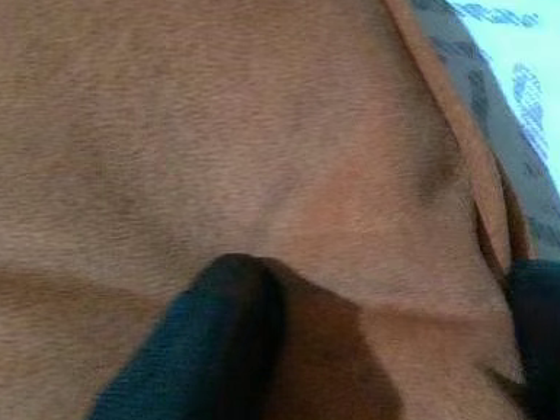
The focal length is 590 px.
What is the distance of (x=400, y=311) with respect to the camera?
0.092m

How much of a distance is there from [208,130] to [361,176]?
0.027 meters

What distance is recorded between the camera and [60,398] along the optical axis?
0.301 ft

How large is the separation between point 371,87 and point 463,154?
18 mm

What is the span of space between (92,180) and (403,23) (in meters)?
0.057

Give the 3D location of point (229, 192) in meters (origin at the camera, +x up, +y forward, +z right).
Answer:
(0.003, 0.101, -0.008)

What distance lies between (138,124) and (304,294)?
0.131ft

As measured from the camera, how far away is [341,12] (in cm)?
9.7

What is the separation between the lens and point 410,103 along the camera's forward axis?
9.2 cm

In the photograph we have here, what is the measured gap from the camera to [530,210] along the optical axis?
101 mm

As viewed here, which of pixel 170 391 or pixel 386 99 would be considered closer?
pixel 170 391

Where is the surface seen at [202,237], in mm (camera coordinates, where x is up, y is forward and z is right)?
(-5, 103, -13)

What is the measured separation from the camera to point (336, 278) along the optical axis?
9.6cm

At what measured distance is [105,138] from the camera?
10.3 cm

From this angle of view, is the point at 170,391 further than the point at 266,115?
No

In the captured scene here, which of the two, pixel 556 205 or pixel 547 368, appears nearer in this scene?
pixel 547 368

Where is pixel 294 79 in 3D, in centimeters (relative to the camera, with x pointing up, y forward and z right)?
(2.1, 9.7, 0.3)

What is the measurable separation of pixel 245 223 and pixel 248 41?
3.0 centimetres

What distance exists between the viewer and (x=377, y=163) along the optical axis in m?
0.093

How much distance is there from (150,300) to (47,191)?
0.025 m

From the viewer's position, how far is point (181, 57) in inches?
3.99
